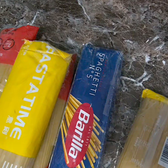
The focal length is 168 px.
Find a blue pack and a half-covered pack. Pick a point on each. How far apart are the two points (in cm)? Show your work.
Blue pack: at (77, 136), depth ≈ 22.9 cm
Half-covered pack: at (54, 128), depth ≈ 24.6 cm
Difference across the image ≈ 3.6 cm
Depth difference = 24.6 - 22.9 = 1.7 cm
Total distance = √(difference across the image² + depth difference²) = √(3.6² + 1.7²) = 4.0 cm
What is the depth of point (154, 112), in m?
0.258
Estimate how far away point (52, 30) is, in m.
0.324
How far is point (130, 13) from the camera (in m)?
0.335
